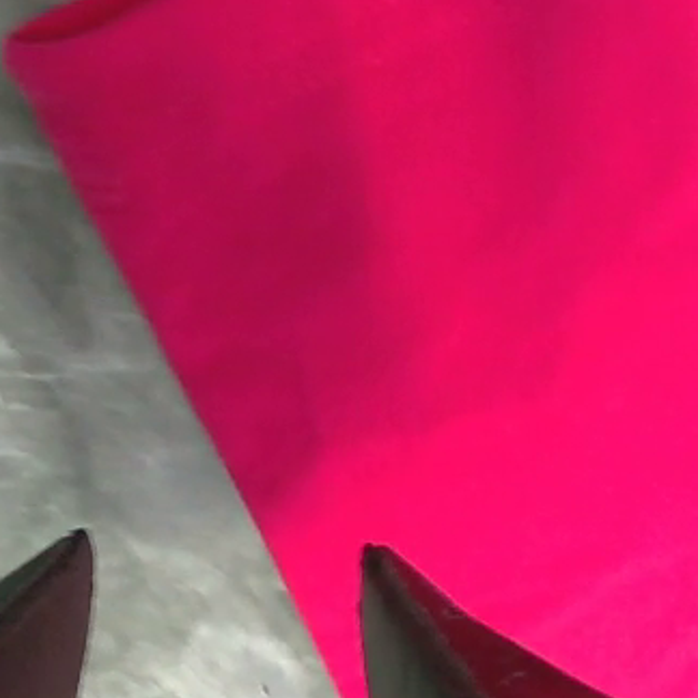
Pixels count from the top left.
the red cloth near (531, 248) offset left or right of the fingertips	5.4 centimetres to the right
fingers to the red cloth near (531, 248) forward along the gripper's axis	4.3 centimetres
